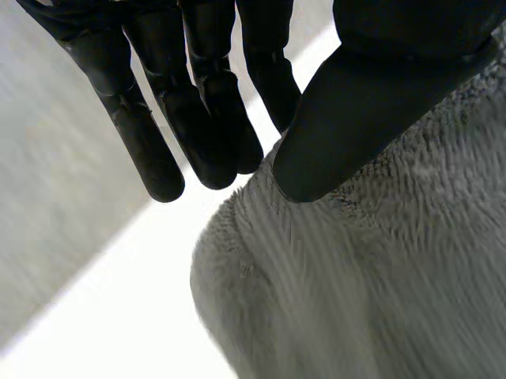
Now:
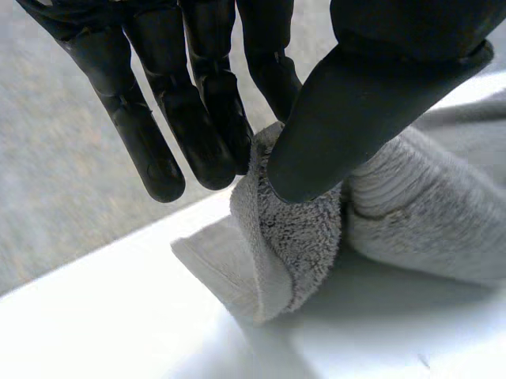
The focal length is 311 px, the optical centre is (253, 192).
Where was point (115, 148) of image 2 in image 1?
[4, 207]
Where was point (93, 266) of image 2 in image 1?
[33, 345]
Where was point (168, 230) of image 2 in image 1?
[103, 274]
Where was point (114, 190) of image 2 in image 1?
[25, 252]
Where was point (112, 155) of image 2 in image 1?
[4, 216]
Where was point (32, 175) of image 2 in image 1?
out of view
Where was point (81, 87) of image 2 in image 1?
out of view
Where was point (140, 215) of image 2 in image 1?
[67, 265]
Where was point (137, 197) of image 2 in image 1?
[56, 247]
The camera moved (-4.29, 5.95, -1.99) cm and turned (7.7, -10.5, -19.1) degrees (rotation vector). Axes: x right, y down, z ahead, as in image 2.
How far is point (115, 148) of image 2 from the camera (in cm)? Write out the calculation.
Same point in image 1: (4, 207)
Lens distortion: small
With the camera's turn undone = (4, 207) rotated by (-7.7, 10.5, 19.1) degrees = (87, 180)
Parallax in y = 180 − 148 = 32 px
Pixels from centre = 180 − 192 = -12 px
Depth = (focal length × move down − pixels from centre × move ahead) ÷ parallax = (311 × 5.95 − (-12) × (-1.99)) ÷ 32 = (1850.45 − 23.88) ÷ 32 = 1826.57 ÷ 32 = 57.1 cm
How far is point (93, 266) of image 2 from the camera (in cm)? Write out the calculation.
Same point in image 1: (33, 345)
Lens distortion: small
With the camera's turn undone = (33, 345) rotated by (-7.7, 10.5, 19.1) degrees = (59, 309)
Parallax in y = 309 − 266 = 43 px
Pixels from centre = 309 − 192 = 117 px
Depth = (focal length × move down − pixels from centre × move ahead) ÷ parallax = (311 × 5.95 − 117 × (-1.99)) ÷ 43 = (1850.45 − (-232.83)) ÷ 43 = 2083.28 ÷ 43 = 48.4 cm
